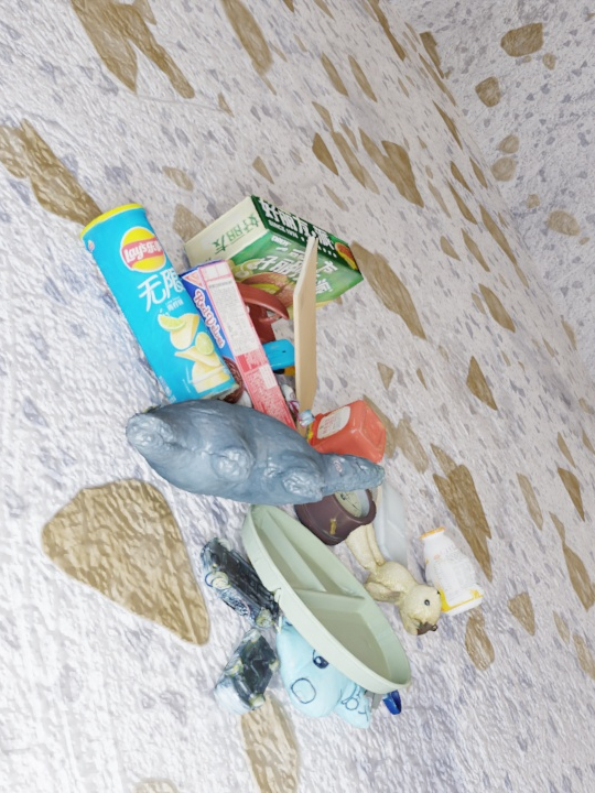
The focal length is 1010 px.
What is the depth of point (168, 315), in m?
0.977
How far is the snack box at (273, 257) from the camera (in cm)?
126.6
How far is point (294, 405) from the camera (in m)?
1.065
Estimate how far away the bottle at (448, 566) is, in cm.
130.2
